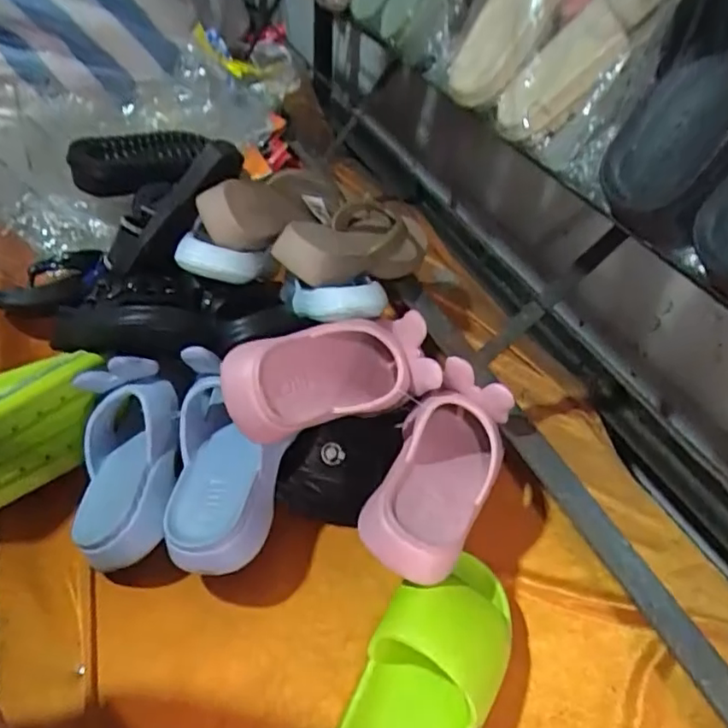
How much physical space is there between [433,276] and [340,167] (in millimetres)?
430

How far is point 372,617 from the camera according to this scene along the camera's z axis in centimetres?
52.7

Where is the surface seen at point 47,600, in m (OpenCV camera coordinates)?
(-0.281, 0.209, 0.522)

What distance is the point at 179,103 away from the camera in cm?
119.1

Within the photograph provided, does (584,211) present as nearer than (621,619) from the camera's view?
No

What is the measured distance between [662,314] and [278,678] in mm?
638

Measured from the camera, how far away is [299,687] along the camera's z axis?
0.491 meters

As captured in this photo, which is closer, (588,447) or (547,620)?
(547,620)

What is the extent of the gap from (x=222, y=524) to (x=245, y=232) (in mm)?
313

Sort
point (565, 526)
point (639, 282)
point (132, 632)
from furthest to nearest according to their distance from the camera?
point (639, 282) > point (565, 526) > point (132, 632)

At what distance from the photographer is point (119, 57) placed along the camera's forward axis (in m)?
1.102

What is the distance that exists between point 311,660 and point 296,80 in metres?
1.268

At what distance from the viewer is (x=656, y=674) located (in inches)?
20.01

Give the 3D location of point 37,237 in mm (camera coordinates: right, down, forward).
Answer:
(-486, -188, 877)

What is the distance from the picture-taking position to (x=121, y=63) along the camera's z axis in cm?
111.5

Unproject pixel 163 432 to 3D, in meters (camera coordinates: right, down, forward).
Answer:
(-0.196, 0.067, 0.577)

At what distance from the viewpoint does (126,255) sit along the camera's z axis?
0.667 metres

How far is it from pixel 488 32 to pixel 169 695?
0.621 metres

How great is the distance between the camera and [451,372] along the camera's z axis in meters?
0.564

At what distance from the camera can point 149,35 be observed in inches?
44.36

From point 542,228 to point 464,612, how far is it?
0.724 meters

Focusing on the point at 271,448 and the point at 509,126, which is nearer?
the point at 509,126

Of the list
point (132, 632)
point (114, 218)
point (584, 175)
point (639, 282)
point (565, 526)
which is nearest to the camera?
point (584, 175)
